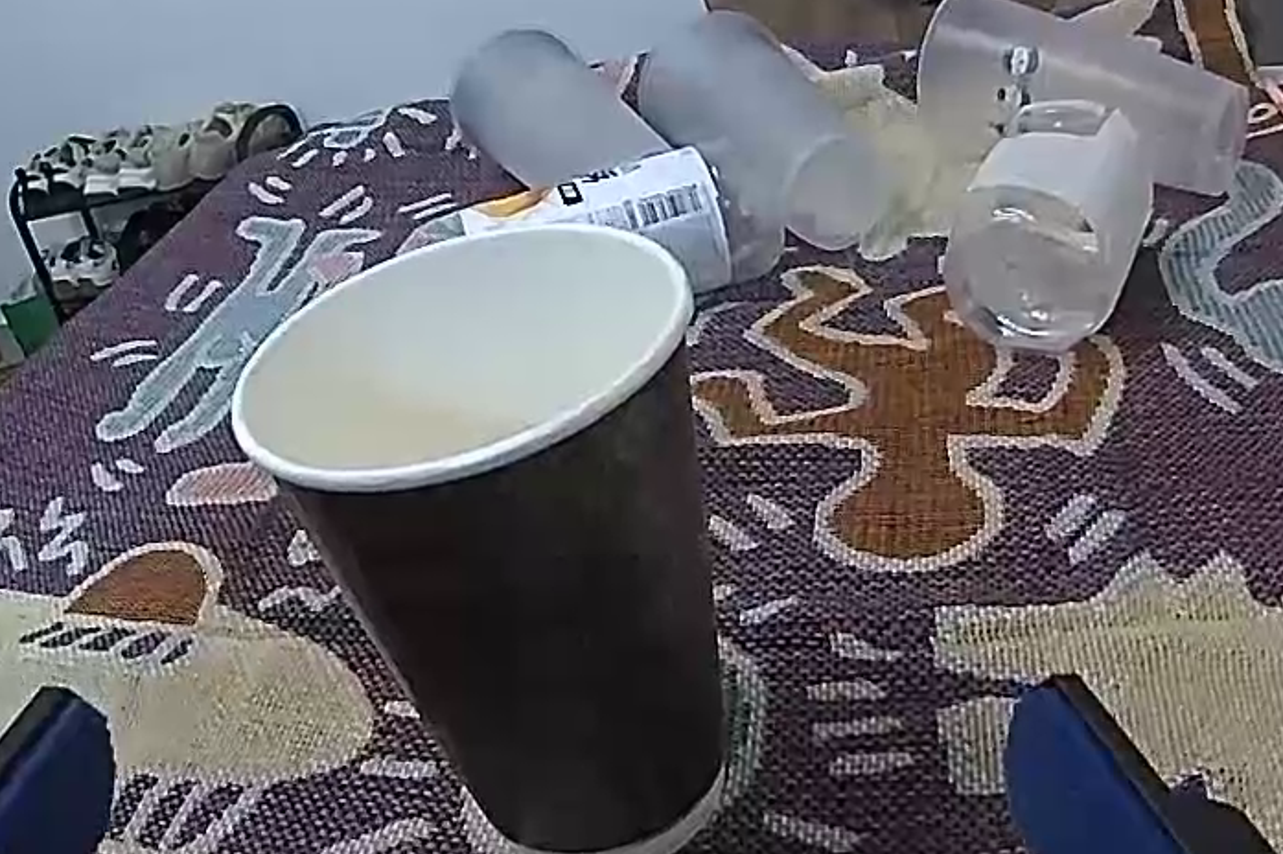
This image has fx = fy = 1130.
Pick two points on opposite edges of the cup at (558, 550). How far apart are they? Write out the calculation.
Physical span ~ 7.1 cm
Edges: (327, 571), (709, 538)
Span in pixels = sqrt((709 - 327)**2 + (571 - 538)**2) = 383 px
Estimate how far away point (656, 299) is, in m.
0.209
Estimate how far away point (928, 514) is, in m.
0.331
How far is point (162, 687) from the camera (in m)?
0.340
